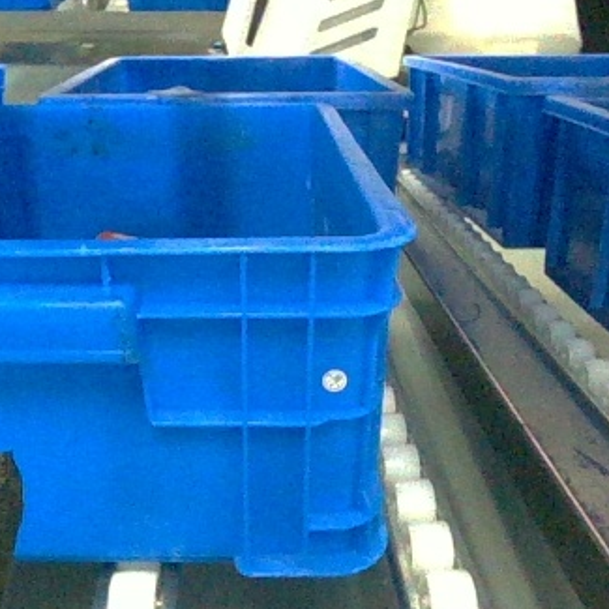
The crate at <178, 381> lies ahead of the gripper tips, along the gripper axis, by 0.172 metres.
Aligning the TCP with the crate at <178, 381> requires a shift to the left.
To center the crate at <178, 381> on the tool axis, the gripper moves 0.041 metres left and 0.108 metres down.
